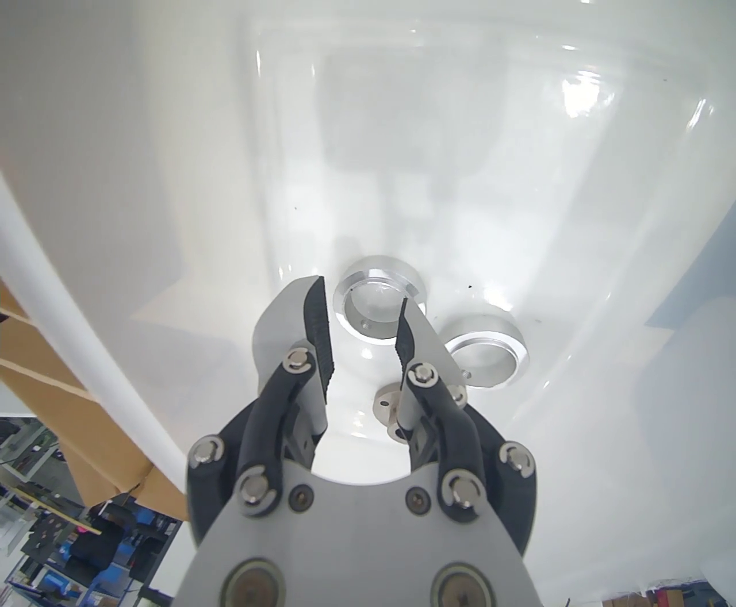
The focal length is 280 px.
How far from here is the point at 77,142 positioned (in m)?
0.135

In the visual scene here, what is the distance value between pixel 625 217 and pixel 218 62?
184 mm

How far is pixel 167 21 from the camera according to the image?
102mm

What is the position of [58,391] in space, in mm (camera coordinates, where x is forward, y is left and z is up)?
(265, 315, -89)

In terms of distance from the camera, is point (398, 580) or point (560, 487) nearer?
point (398, 580)

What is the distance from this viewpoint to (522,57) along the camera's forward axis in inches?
3.49

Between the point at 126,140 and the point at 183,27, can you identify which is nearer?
the point at 183,27

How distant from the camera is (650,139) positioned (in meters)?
0.092

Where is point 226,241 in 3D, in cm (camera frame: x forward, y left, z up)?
(15.9, 7.8, 3.9)

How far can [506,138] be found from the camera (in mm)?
103

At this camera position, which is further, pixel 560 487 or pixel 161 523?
pixel 161 523

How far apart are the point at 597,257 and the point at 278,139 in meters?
0.155

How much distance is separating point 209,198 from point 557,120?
162 millimetres

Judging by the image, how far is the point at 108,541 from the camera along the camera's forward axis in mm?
3056

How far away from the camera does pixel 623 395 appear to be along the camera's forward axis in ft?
0.535

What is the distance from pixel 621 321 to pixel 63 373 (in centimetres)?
34.4

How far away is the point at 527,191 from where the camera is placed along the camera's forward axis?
0.112 metres
